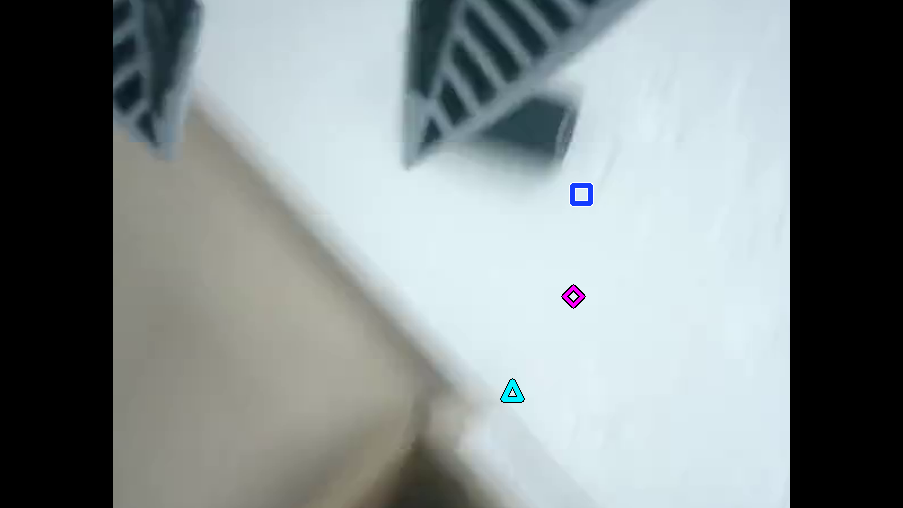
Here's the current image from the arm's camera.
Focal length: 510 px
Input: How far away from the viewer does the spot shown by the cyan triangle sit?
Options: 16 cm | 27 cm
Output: 27 cm
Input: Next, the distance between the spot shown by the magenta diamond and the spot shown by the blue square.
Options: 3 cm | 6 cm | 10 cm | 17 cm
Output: 6 cm
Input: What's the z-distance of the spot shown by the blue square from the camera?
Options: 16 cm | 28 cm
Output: 28 cm
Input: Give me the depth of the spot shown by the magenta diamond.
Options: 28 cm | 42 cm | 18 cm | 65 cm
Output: 28 cm
